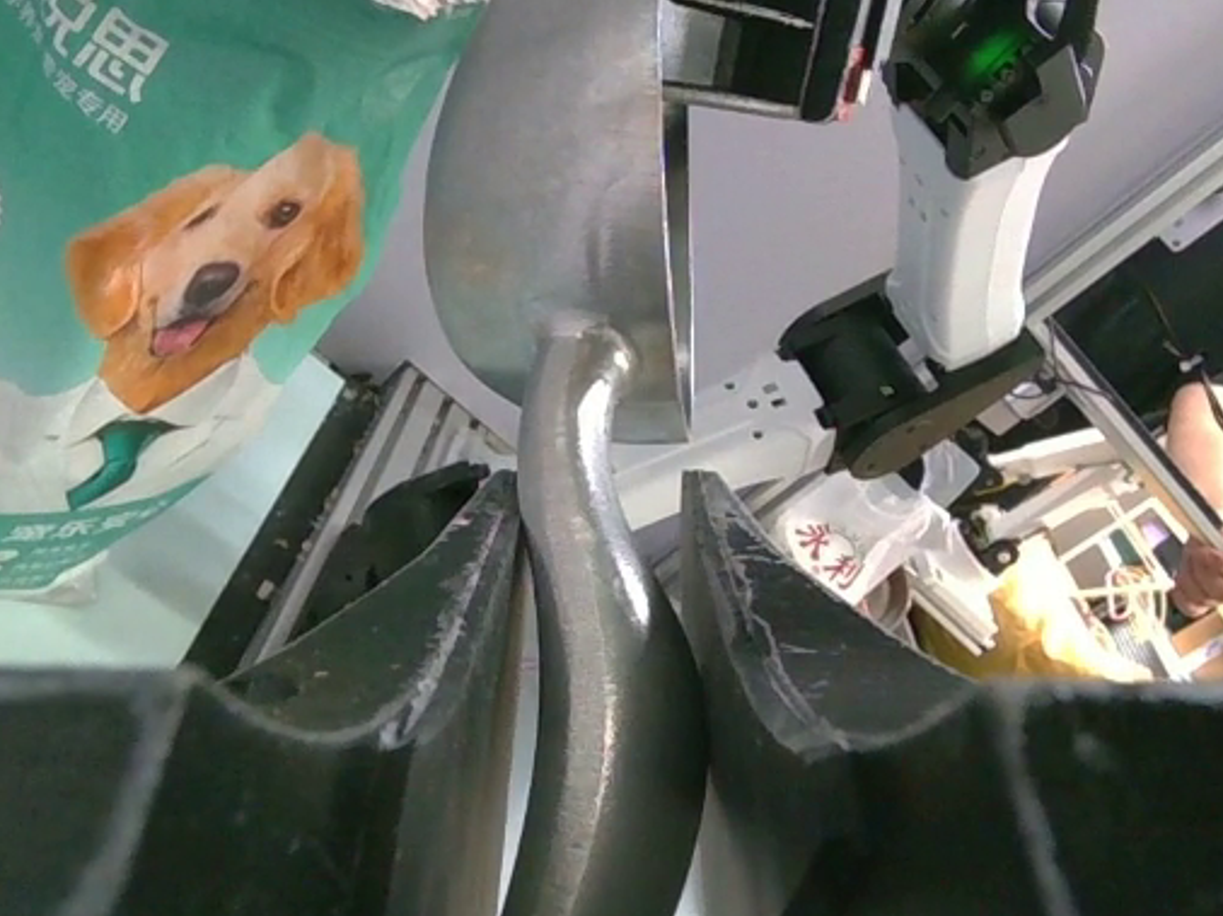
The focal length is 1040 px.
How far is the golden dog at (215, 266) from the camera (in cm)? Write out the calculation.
True span ≈ 10.3 cm
Opposite edges: (93, 334), (360, 187)
Apparent span = √((360 - 93)² + (334 - 187)²) = 305 px
Distance = focal length × true span / apparent span = 1040 × 10.3 / 305 = 35.1 cm
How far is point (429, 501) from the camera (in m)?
0.549
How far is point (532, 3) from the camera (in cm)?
16.2
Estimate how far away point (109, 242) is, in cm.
31.2
